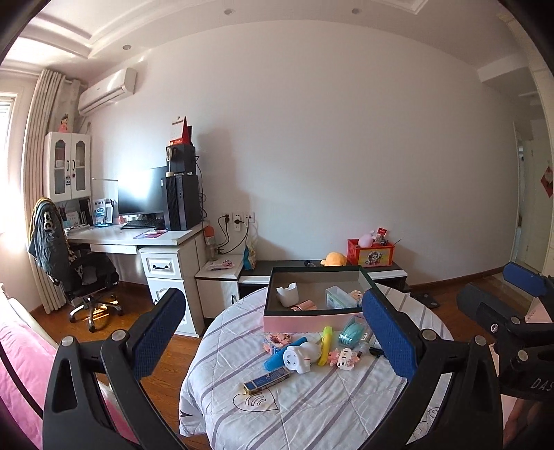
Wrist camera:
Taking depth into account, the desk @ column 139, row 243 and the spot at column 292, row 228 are 1.11 m apart.
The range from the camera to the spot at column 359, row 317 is 0.38 m.
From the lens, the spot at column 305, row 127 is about 1.49 m away.
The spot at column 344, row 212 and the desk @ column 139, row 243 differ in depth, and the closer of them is the desk @ column 139, row 243.
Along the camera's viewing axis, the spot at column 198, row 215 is 1.55 m out.
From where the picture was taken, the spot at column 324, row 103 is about 1.44 m away.
